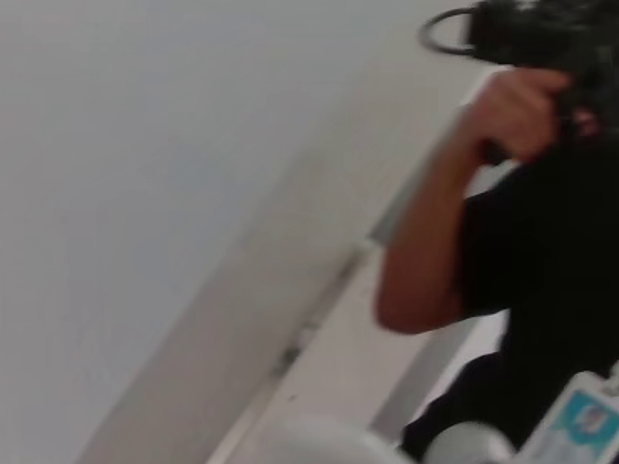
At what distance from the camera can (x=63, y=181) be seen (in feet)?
2.100

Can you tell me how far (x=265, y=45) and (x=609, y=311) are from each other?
0.365m

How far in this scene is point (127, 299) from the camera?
662mm

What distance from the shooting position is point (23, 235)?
642 mm

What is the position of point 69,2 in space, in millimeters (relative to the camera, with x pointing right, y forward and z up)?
(-158, 622, 152)

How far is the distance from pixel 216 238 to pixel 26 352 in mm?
149

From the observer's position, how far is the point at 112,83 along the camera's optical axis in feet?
2.082

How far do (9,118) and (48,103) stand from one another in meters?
0.026

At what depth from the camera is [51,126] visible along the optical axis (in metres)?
0.633

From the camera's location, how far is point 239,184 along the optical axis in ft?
2.166

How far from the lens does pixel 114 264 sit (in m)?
0.655

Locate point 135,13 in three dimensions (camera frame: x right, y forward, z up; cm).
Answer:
(-11.7, 62.9, 14.8)

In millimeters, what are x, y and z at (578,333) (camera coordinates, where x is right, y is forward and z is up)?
(226, 783, -85)

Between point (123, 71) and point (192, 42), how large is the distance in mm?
50

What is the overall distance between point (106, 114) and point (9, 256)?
0.378 ft

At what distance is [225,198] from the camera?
661 mm

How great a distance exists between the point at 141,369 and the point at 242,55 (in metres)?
0.241

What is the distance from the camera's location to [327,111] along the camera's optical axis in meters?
0.661
